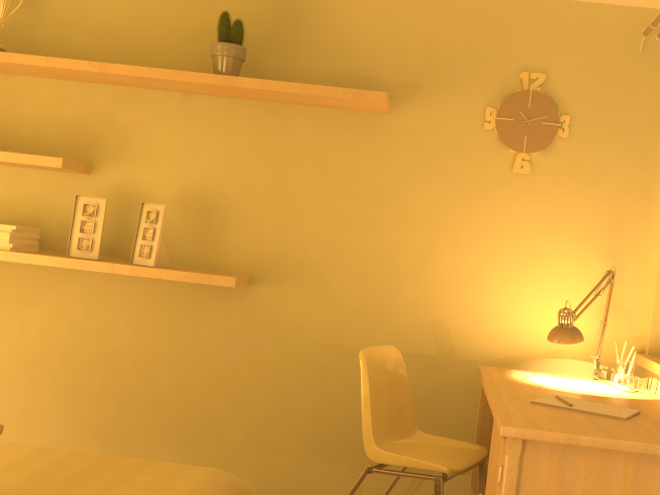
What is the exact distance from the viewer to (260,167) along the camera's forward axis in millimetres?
3932

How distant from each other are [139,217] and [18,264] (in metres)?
0.65

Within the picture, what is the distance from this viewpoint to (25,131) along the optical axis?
4.06 metres

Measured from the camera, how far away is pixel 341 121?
153 inches

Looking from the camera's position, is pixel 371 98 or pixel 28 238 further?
pixel 28 238

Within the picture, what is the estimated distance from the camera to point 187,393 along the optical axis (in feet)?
13.0

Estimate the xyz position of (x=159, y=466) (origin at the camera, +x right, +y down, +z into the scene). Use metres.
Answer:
(-0.51, 0.66, 2.72)

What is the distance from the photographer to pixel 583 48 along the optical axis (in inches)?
149

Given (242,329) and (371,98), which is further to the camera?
(242,329)

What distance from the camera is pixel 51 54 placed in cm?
405

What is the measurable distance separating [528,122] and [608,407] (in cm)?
144

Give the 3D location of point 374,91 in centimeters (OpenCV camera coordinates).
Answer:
(18, -62, 358)

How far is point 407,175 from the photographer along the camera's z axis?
385 centimetres

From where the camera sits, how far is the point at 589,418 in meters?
2.58

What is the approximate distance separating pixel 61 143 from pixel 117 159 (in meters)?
0.26

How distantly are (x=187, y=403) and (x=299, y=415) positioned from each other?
496 millimetres

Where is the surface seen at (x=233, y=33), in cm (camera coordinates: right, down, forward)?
(-39, -88, 374)

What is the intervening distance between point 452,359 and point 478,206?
2.18ft

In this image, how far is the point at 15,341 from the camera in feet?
13.3

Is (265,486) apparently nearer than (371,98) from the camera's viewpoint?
No

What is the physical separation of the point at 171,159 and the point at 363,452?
5.00 ft
